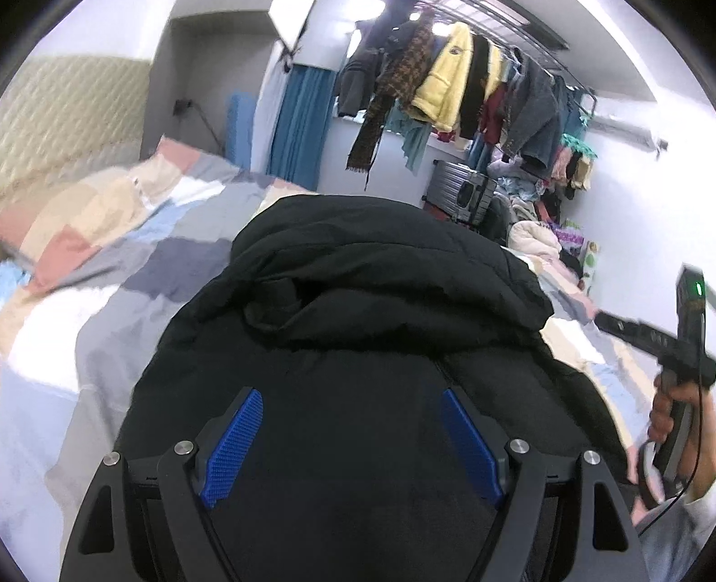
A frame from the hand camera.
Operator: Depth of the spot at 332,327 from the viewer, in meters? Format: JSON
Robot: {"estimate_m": 0.262}
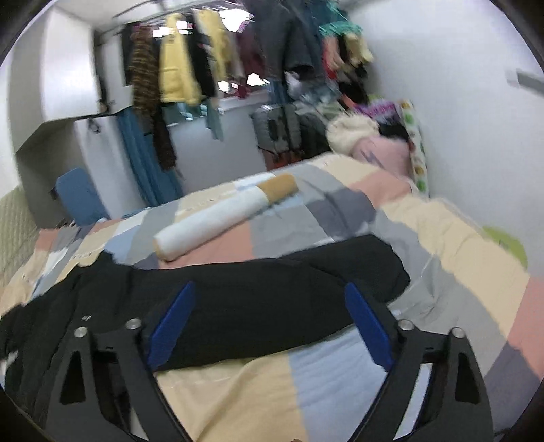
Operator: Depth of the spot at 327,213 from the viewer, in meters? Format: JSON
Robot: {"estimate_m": 0.535}
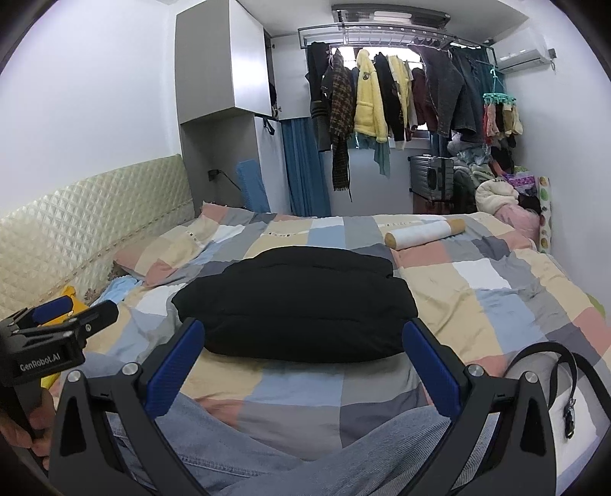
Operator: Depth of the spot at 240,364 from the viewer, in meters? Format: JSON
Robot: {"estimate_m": 0.445}
